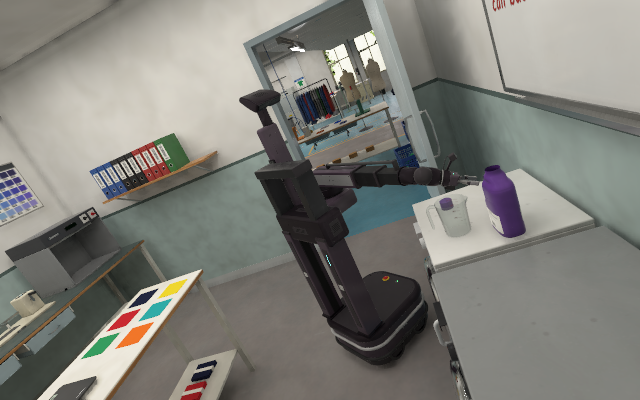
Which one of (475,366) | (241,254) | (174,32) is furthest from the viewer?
(241,254)

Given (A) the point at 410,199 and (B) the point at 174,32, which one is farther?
(A) the point at 410,199

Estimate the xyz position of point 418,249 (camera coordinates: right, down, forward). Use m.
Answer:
(0.852, 0.428, 3.059)

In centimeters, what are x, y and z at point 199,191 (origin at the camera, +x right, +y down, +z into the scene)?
(-125.7, -8.9, 368.9)

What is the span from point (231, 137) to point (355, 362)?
2.306 meters

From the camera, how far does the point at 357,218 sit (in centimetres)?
418.7

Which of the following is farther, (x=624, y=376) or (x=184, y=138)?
(x=184, y=138)

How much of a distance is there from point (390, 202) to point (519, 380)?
3.448 meters

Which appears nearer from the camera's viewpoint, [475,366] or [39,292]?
[475,366]

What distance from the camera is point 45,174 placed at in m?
3.805

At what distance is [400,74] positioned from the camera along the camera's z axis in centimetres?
201.3

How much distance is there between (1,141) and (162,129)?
64.40 inches

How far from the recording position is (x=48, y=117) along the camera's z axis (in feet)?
11.675

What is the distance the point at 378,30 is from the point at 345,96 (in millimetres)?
12201

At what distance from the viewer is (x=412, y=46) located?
9.778ft

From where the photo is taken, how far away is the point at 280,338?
2.727 meters

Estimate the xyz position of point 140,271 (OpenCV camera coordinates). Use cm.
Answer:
(-210.9, 84.0, 415.6)

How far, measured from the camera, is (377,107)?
5.597 m

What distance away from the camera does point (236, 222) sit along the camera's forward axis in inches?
148.82

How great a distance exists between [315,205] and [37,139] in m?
3.541

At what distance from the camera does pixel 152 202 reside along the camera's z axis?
3796 mm

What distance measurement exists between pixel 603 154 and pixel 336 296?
1.612 meters

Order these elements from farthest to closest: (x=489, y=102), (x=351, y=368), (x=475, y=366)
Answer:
(x=351, y=368) > (x=489, y=102) > (x=475, y=366)
